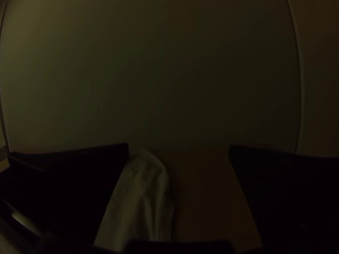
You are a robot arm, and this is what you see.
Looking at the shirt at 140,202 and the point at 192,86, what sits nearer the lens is the shirt at 140,202.
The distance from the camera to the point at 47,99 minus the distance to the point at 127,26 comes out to ten centimetres.
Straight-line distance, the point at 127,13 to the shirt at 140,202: sixty-two centimetres.
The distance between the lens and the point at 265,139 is fifty-nine centimetres.
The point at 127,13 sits forty-eight centimetres from the camera.
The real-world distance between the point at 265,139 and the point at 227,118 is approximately twenty centimetres.
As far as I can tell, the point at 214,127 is fifty-eight centimetres from the camera.
